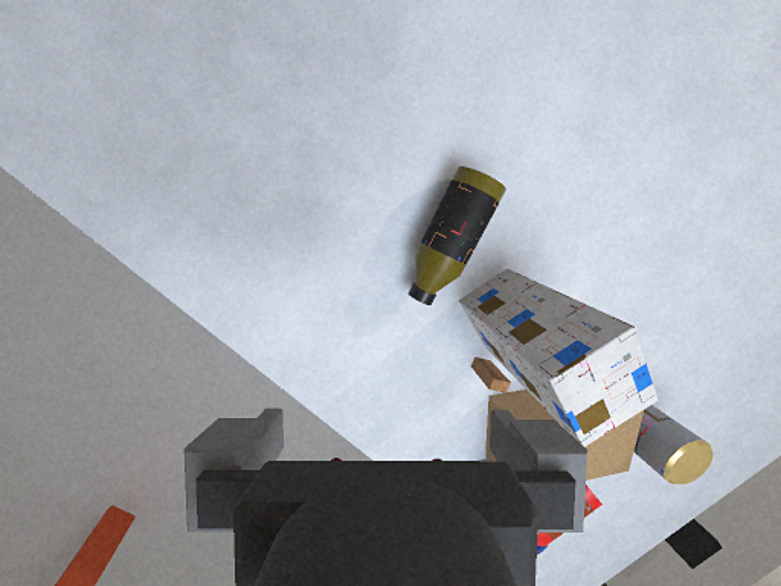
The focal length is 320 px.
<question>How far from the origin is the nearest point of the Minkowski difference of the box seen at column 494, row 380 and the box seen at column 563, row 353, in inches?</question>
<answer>0.7</answer>
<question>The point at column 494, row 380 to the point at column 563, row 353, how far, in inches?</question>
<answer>5.9</answer>
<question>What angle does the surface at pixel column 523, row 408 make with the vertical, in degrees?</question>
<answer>0</answer>
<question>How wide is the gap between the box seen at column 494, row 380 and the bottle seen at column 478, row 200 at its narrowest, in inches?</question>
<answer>4.7</answer>
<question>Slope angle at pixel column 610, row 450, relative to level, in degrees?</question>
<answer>0</answer>
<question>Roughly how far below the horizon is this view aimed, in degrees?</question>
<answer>69</answer>
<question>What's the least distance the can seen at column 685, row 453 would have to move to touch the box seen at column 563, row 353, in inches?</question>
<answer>9.0</answer>
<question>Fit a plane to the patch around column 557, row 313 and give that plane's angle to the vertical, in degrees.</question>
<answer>0</answer>
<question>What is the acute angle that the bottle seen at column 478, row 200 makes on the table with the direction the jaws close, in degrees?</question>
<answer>65</answer>
